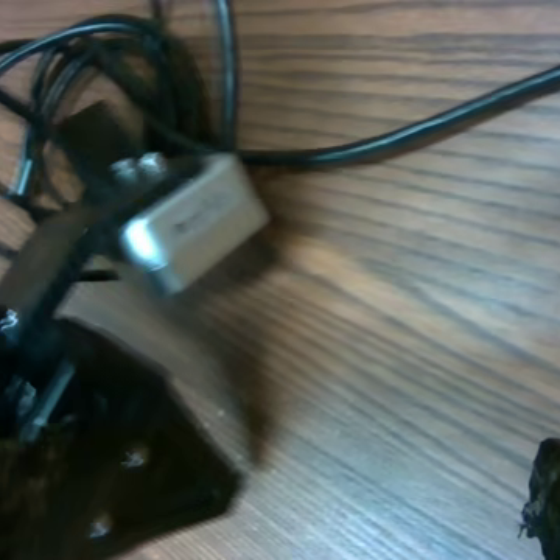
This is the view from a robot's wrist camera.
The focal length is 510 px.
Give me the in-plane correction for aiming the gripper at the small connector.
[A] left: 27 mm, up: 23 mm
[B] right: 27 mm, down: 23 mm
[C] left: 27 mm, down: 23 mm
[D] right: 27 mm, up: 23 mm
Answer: A
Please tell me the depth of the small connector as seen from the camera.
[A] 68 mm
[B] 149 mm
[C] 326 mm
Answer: B
